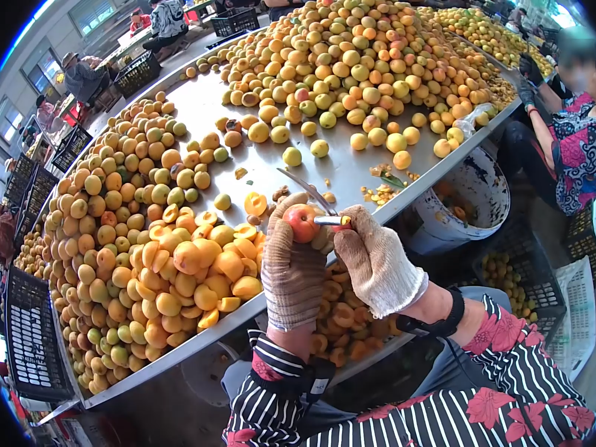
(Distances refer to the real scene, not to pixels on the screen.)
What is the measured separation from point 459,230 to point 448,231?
3.6cm

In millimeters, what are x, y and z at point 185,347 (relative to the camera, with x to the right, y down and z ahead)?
(-212, 226, 342)

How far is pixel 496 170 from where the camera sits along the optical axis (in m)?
0.51

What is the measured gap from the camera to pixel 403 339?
1.486ft

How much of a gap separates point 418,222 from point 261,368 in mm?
601

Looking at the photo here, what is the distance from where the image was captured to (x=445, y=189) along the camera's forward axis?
70.5cm

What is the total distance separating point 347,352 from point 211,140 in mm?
645

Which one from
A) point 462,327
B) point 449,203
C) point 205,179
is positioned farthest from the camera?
point 449,203

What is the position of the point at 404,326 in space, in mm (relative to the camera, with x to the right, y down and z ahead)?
(149, 144, 274)

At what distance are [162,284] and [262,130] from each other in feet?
1.34

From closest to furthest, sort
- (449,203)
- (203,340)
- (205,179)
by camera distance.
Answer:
(203,340), (205,179), (449,203)

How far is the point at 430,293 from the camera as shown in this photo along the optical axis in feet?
0.75

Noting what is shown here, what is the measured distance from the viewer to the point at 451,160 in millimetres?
407

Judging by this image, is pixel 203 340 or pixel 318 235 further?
pixel 203 340

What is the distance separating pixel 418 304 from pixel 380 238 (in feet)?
0.31

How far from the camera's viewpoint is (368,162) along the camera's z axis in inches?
19.86

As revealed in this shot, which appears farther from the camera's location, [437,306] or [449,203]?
[449,203]

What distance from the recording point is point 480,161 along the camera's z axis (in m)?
0.56

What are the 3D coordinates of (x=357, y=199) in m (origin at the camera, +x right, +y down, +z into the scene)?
(0.122, -0.051, 0.461)

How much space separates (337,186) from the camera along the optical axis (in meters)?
0.49

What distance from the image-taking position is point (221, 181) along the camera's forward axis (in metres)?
0.54

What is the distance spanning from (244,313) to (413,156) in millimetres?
515

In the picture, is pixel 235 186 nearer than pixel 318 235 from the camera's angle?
No
